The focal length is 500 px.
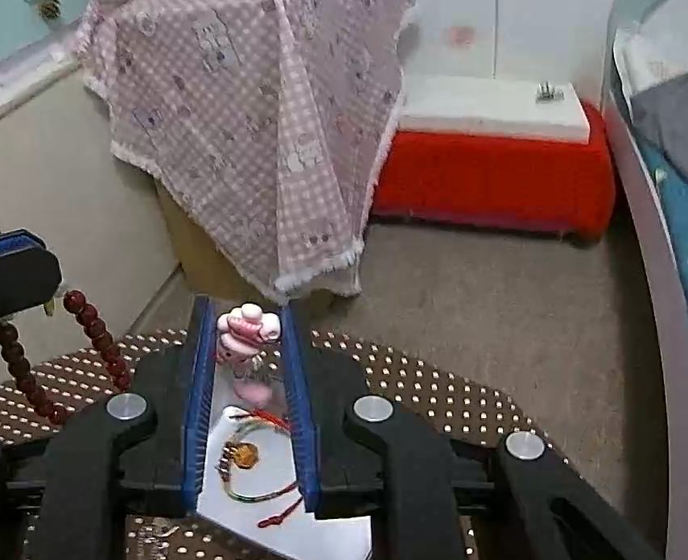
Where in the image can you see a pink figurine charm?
(243, 338)

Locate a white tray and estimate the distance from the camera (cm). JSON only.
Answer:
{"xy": [327, 544], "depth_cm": 26.8}

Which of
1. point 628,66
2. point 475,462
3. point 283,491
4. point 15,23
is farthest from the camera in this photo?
point 628,66

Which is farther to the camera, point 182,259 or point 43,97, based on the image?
point 182,259

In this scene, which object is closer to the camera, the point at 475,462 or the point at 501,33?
the point at 475,462

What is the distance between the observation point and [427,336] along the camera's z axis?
4.177 ft

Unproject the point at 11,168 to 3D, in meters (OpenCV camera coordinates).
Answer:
(-0.620, -0.194, 0.765)

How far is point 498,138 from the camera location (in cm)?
127.6

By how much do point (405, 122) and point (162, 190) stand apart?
2.276ft

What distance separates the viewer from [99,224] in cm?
104.2

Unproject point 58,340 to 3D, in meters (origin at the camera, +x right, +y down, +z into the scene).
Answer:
(-0.622, 0.157, 0.973)

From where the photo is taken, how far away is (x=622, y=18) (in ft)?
3.87

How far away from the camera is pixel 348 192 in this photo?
3.521 feet

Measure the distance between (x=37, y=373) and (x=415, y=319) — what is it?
1.05 meters

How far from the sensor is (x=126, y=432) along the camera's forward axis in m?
0.07

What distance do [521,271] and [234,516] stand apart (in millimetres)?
1266

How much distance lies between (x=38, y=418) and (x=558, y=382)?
3.662ft

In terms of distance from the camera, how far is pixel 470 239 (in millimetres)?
1502

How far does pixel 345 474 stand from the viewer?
76 millimetres
